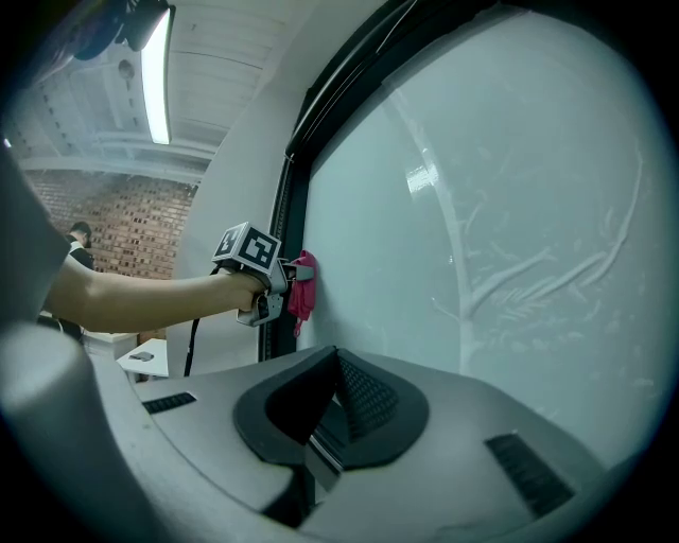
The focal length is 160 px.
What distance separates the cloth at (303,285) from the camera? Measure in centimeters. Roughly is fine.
33 centimeters.
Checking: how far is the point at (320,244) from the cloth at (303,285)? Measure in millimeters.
116 millimeters.
